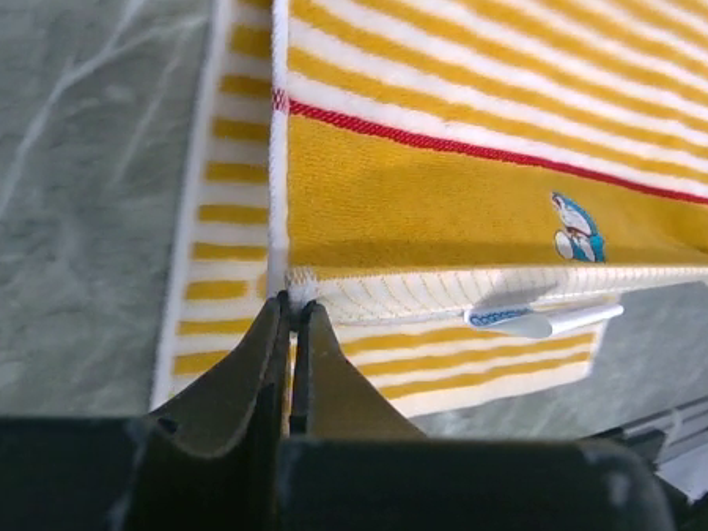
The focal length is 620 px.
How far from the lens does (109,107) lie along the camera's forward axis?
0.193 metres

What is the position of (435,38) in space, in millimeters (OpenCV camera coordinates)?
(34, -94, 254)

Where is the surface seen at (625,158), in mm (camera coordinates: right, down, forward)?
(156, -62, 359)

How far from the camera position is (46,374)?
0.215 m

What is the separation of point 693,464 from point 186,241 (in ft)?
2.518

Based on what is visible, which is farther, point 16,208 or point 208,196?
point 208,196

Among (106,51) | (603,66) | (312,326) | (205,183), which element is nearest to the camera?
(312,326)

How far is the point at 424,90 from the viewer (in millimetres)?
258

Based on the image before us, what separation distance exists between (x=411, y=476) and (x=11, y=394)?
21.8 cm

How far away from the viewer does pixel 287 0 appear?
8.26 inches

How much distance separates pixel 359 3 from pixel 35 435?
0.222 m

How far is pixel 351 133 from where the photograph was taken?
0.241m

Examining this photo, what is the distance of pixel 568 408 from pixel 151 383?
361 mm

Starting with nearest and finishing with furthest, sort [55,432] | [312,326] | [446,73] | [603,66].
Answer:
1. [55,432]
2. [312,326]
3. [446,73]
4. [603,66]

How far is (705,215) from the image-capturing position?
39.1cm

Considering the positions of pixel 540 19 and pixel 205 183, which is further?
pixel 540 19

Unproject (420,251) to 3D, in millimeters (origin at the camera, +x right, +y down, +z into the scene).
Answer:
(27, -6, 255)

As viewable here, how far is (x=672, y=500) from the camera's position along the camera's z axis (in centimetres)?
53.8

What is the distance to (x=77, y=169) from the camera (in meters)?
0.194

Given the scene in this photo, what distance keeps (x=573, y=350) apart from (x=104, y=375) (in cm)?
33.9

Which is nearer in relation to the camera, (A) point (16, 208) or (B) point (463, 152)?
(A) point (16, 208)

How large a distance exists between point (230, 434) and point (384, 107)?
19.6 centimetres

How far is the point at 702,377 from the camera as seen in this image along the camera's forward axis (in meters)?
0.675
